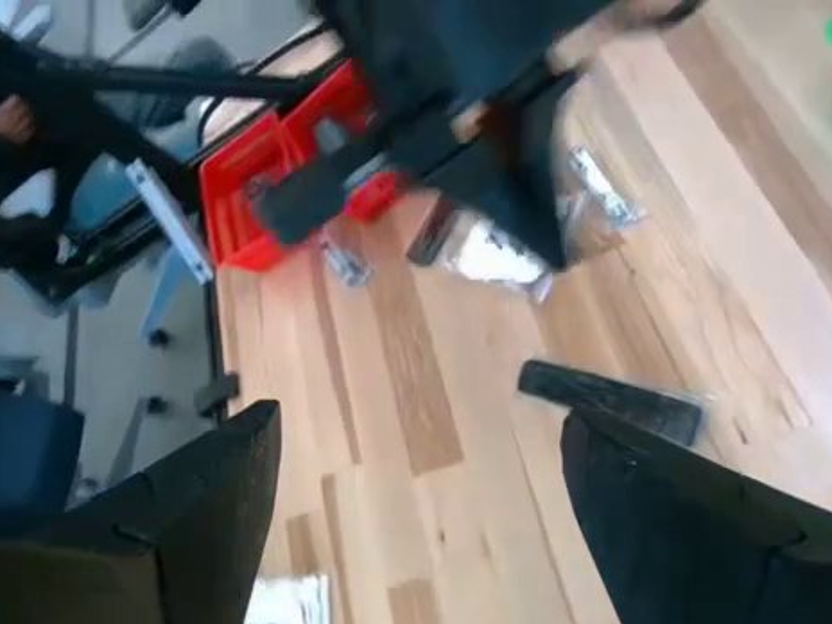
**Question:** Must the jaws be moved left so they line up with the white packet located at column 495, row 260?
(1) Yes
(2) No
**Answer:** (2)

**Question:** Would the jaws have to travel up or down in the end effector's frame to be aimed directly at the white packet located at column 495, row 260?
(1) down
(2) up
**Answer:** (1)

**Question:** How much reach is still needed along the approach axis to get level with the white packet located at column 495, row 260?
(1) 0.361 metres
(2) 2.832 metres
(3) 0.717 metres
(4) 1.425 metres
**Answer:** (1)

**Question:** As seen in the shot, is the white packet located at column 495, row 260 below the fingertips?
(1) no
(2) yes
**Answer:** (1)

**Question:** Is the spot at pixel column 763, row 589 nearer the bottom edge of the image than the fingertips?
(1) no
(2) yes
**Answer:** (2)

